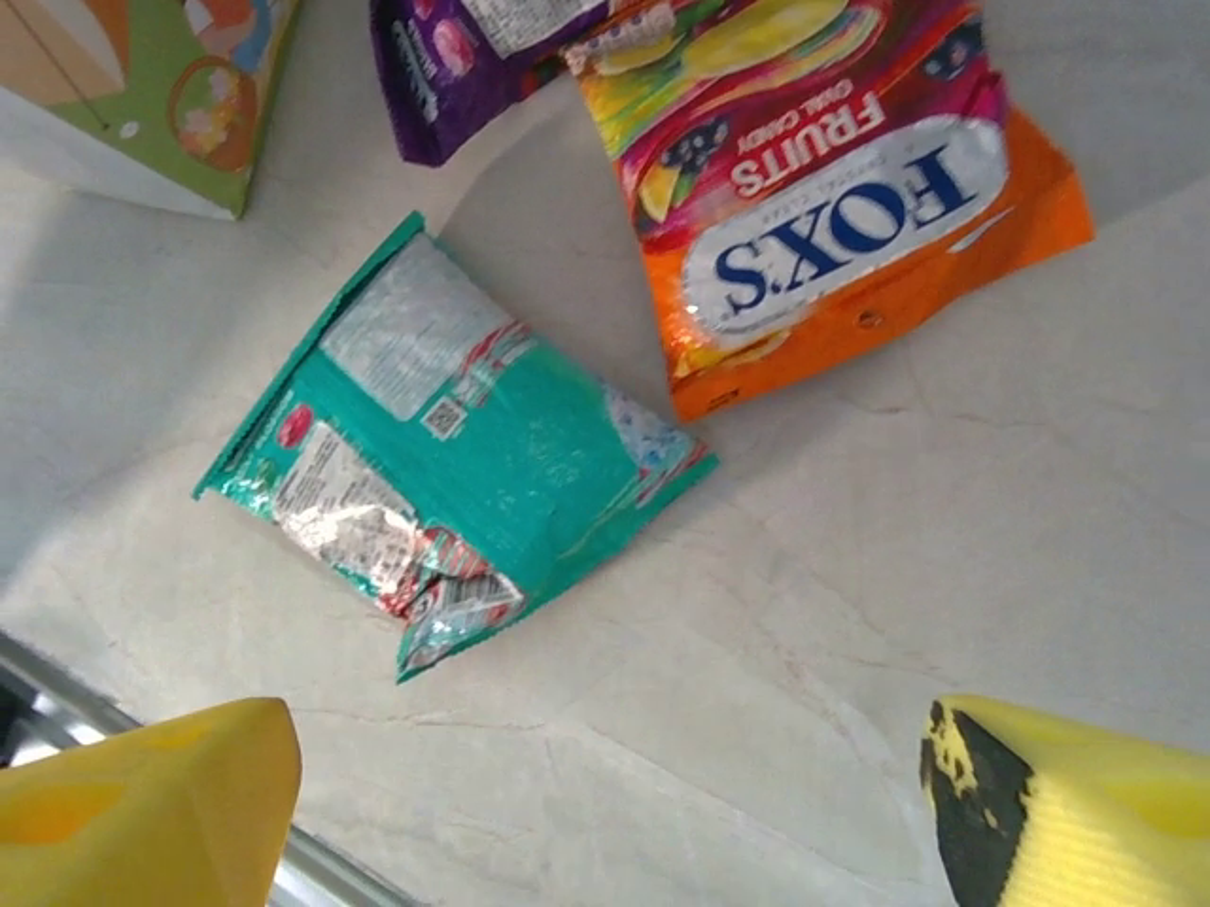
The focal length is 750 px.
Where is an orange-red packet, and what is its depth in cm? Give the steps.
Location: (829, 161)
Edges: (633, 225), (1004, 89)
Size in pixels = sqrt((1004 - 633)**2 + (225 - 89)**2) = 395 px
True size ~ 11.3 cm
Distance from the camera = focal length * true size / size in pixels = 750 * 11.3 / 395 = 21.5 cm
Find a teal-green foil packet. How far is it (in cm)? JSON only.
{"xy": [426, 444], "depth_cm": 25.0}
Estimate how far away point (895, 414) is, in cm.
24.3
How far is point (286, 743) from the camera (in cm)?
9.0
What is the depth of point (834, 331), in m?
0.230
